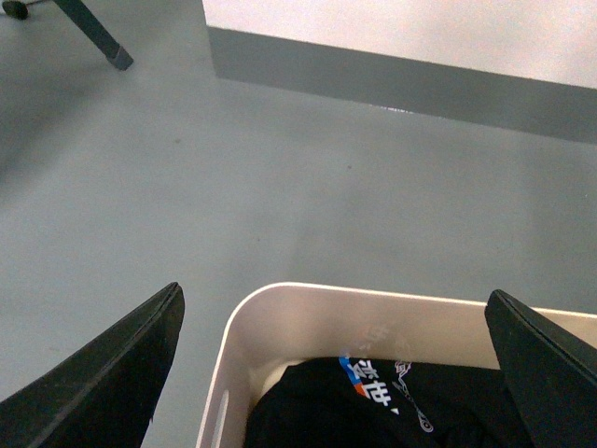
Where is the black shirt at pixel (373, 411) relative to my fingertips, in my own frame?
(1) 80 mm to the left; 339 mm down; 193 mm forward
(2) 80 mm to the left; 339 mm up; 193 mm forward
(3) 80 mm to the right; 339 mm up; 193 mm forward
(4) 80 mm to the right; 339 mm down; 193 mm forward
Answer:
4
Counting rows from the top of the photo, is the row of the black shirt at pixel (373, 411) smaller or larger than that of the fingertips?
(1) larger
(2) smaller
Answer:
1
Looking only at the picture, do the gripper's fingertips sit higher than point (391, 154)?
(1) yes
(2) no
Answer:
2
